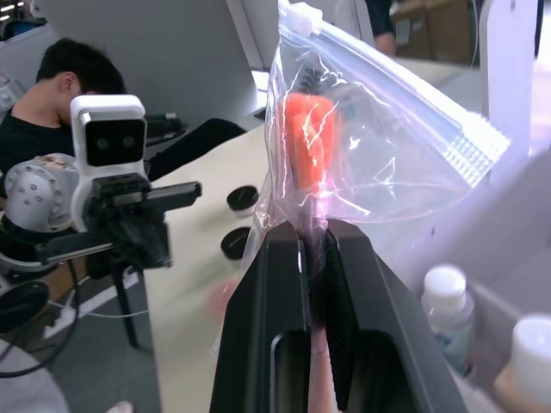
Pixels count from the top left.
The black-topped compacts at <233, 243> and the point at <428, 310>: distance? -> 27.4 centimetres
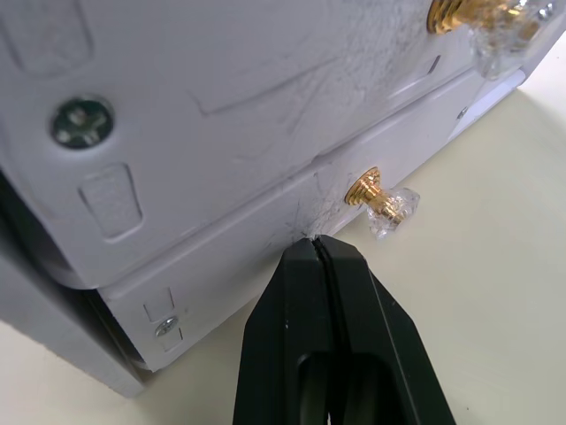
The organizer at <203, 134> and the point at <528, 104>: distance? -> 23.9 centimetres
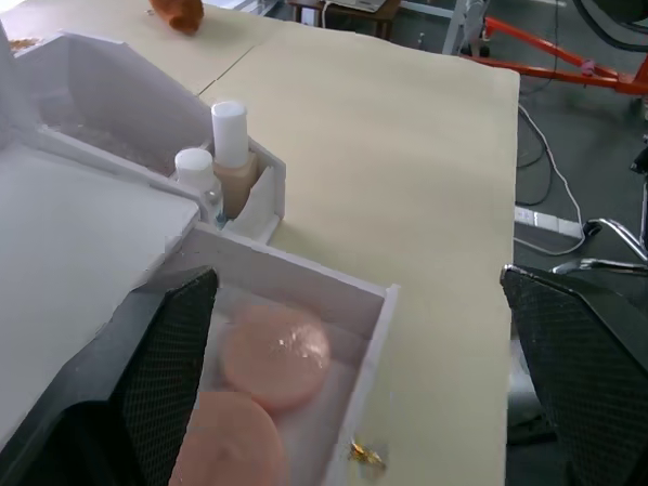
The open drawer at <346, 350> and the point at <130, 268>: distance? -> 11.6 centimetres
